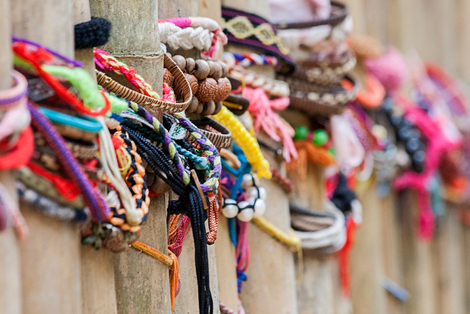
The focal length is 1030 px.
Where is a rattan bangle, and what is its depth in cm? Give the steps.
Pixel: (151, 100)
Edge pixels: (98, 83), (192, 93)
Size in the image = √((192 - 98)² + (93 - 83)²) = 95 px
Real size ≈ 5.5 cm
Depth = focal length × real size / size in the image = 1030 × 5.5 / 95 = 59.6 cm
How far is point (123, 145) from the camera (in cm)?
58.4
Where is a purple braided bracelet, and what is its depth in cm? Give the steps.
Pixel: (71, 165)
Edge pixels: (27, 102), (107, 220)
Size in the image = √((107 - 27)² + (220 - 102)²) = 143 px
Real size ≈ 7.1 cm
Depth = focal length × real size / size in the image = 1030 × 7.1 / 143 = 51.1 cm
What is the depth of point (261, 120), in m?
0.813
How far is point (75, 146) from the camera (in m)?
0.522
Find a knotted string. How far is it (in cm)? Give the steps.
Pixel: (270, 118)
Edge pixels: (246, 86), (296, 159)
Size in the image = √((296 - 246)² + (159 - 86)²) = 88 px
Real size ≈ 7.0 cm
Depth = focal length × real size / size in the image = 1030 × 7.0 / 88 = 81.9 cm
